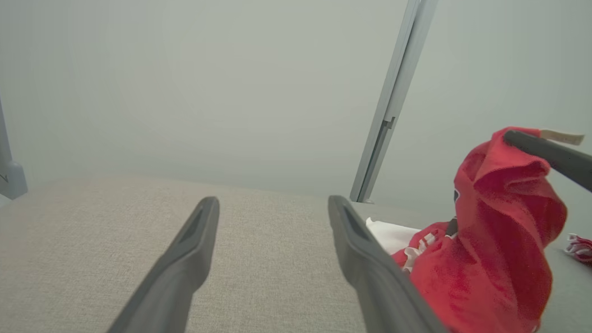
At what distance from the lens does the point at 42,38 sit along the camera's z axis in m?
0.561

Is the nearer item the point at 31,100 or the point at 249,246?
the point at 249,246

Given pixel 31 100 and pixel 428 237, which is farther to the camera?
pixel 31 100

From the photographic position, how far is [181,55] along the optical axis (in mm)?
625

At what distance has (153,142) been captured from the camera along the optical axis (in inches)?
27.37

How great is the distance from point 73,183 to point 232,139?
373 millimetres

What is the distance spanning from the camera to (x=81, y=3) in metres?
0.548

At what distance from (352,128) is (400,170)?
0.212m

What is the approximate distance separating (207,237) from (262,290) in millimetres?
210

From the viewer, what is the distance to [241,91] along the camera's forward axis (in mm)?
679

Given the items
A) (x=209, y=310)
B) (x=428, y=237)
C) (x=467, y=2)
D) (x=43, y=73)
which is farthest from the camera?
(x=467, y=2)

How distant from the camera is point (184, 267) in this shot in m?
0.074

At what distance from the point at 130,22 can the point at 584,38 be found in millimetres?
1136

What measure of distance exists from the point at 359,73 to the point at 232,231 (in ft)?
1.763

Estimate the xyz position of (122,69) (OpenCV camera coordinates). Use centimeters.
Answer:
(-40.1, -22.4, 61.5)

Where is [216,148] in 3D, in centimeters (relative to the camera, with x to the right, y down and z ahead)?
(-20.9, -4.7, 72.7)

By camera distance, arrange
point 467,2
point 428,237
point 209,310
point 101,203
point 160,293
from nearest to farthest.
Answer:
point 160,293 → point 209,310 → point 428,237 → point 101,203 → point 467,2

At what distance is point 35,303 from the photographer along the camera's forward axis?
0.211m

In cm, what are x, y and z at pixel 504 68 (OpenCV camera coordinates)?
(55.1, -26.0, 75.4)

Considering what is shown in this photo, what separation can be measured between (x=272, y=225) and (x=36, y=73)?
0.670 meters

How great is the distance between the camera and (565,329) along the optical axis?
1.001 ft

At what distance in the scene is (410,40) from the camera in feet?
2.346

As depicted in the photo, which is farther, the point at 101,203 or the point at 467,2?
the point at 467,2
